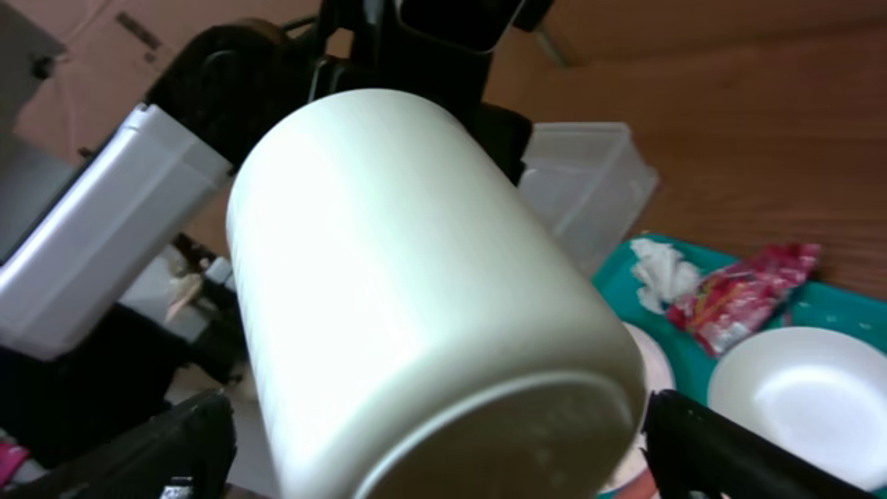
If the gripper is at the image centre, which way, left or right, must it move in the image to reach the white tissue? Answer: right
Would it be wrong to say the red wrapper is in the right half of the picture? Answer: no
